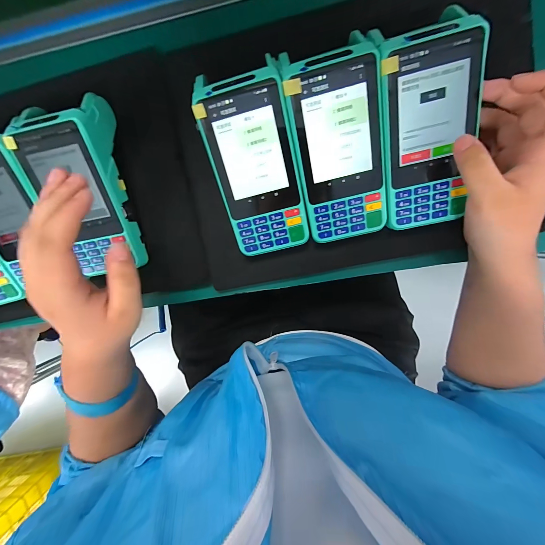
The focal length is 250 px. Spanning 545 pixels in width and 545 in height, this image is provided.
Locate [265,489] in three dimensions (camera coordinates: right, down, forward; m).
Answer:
(-0.004, 0.113, 0.133)

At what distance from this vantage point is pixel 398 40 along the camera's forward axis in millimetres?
188

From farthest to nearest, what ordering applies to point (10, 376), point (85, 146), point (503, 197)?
point (10, 376)
point (85, 146)
point (503, 197)

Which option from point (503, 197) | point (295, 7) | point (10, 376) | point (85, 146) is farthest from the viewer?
point (10, 376)

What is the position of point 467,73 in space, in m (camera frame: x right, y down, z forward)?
(0.148, -0.151, 0.193)

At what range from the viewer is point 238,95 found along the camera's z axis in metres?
0.205

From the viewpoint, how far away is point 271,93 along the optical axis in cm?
20.3

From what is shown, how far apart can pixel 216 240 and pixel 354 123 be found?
0.179m

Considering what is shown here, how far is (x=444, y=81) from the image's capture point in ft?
0.645

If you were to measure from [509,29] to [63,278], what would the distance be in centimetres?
43.4

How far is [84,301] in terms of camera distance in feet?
0.568

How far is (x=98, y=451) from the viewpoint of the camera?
26.1cm

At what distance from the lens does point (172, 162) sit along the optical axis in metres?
0.269

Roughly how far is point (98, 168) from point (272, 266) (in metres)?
0.201

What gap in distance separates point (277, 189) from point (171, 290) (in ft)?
0.530

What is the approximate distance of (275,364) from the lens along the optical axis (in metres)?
0.284

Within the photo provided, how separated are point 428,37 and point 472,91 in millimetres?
54

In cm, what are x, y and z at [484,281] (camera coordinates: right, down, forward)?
(20.4, 0.9, 24.4)

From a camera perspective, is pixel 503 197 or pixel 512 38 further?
pixel 512 38

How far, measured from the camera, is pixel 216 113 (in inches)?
8.27

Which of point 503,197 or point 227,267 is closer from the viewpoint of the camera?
point 503,197

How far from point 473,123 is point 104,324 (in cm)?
32.9

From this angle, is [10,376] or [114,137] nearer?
[114,137]
